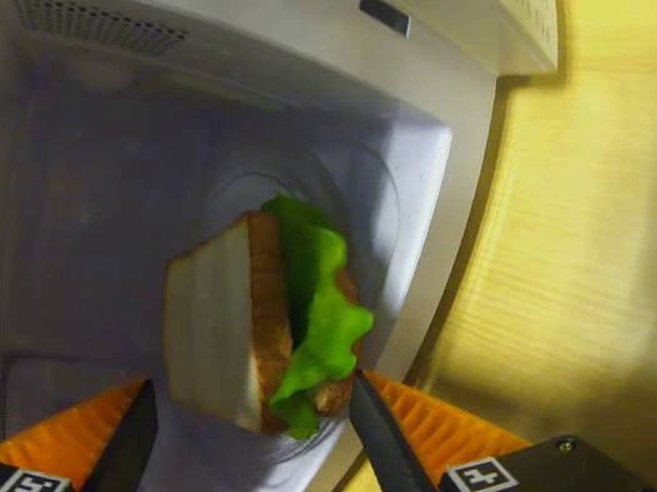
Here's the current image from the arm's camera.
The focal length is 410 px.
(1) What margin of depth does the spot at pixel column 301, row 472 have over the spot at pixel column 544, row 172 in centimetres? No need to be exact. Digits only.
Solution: 3
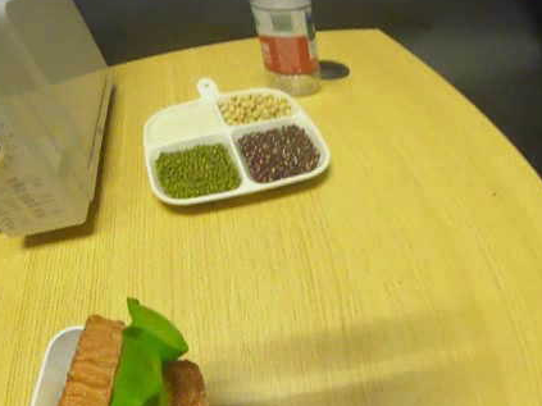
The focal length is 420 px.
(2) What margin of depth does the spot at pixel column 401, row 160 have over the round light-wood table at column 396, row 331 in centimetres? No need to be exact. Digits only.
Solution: 11
